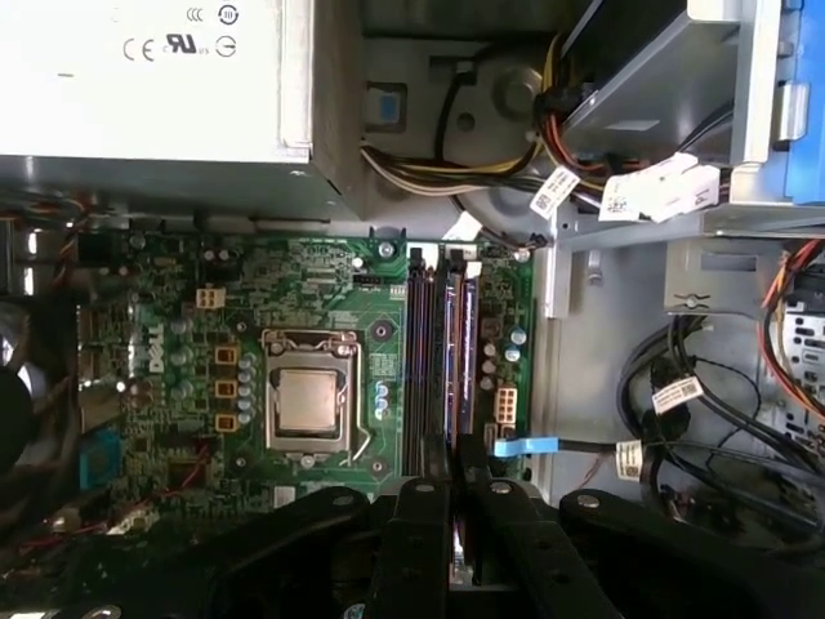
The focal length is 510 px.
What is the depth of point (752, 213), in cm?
13.8
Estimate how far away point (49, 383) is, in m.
0.208
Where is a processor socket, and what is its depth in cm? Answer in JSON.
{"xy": [313, 366], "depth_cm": 27.1}
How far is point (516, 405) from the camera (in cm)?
27.5
